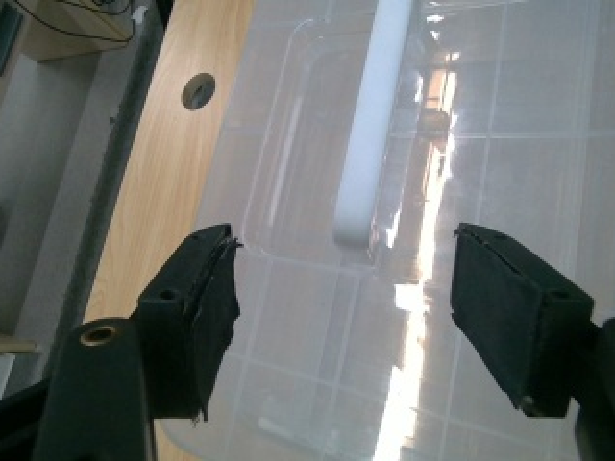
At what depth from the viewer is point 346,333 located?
1.082ft

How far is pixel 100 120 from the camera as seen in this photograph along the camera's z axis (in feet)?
4.817

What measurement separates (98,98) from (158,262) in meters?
1.326

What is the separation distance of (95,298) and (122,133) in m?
1.096

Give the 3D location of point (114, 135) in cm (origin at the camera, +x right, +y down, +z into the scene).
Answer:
(-66.6, -32.9, 141.8)

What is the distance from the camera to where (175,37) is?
53.2cm

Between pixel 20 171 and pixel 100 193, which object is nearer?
pixel 100 193

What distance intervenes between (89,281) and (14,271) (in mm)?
386

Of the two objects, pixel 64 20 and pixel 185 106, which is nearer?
pixel 185 106

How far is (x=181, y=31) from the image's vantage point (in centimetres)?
53.0

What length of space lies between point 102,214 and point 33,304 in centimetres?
39.0

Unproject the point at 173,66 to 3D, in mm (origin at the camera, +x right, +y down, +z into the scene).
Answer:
(-168, -207, 518)

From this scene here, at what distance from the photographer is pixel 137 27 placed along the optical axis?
1519 mm

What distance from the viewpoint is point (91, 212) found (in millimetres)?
1372

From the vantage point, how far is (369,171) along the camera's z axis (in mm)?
133

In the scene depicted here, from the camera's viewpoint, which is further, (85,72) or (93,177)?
(85,72)

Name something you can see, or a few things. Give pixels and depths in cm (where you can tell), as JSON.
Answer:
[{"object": "white handle", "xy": [369, 123], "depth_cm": 13.9}, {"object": "lid", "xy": [471, 145]}]

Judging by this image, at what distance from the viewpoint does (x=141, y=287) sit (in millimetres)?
447
